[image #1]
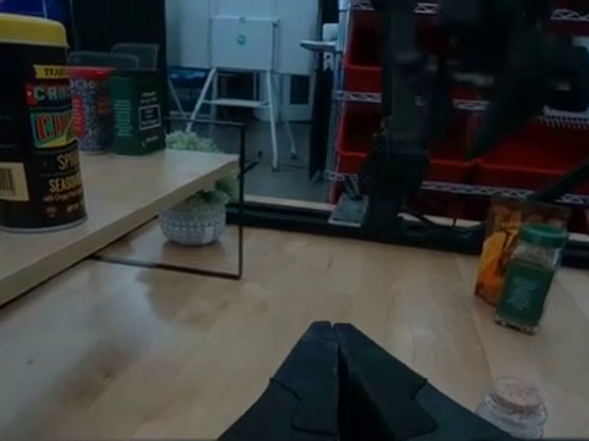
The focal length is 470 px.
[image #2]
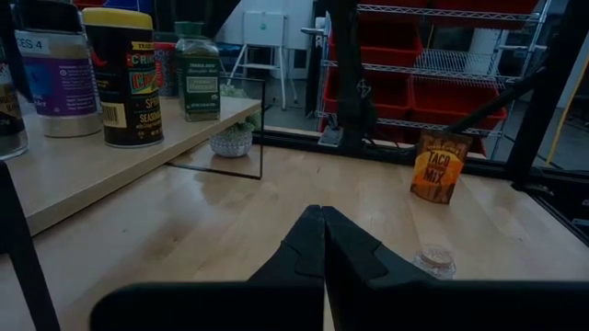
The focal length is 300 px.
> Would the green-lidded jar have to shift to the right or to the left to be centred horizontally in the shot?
Right
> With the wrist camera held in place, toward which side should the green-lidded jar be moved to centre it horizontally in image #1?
Left
